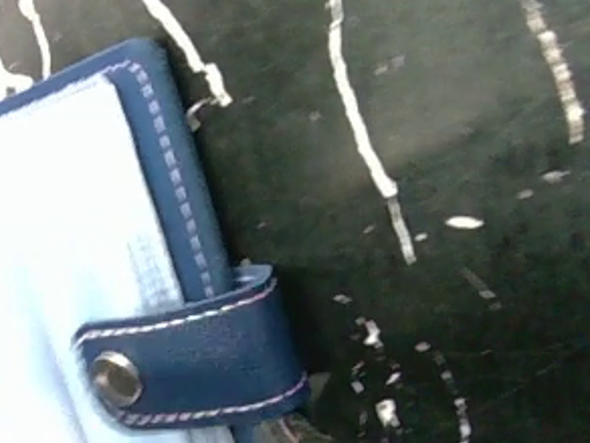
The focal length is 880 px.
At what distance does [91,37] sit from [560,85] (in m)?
0.083

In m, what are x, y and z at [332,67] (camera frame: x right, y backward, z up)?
(0.005, -0.129, 0.021)

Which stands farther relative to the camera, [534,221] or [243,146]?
[243,146]

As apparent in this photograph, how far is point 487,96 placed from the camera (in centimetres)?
11.7

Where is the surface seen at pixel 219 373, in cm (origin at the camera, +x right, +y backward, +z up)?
(-1.3, -14.5, -2.5)

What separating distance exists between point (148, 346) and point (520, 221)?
0.066 metres

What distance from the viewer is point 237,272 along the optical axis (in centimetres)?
15.1

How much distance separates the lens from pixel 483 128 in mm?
119

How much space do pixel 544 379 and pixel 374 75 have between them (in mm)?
47

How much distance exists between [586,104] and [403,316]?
41 millimetres

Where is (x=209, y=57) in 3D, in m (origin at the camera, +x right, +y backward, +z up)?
(-0.014, -0.142, 0.026)

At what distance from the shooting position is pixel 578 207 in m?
0.114

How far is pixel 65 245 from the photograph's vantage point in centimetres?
17.1

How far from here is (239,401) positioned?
14.6cm

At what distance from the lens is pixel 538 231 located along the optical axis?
0.388ft

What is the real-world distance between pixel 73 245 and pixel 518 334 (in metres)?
0.087

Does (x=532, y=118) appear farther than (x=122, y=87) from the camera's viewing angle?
No

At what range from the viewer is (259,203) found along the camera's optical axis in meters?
0.145

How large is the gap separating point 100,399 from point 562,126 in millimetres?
97

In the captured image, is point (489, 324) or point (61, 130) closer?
point (489, 324)

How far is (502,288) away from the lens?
124 millimetres
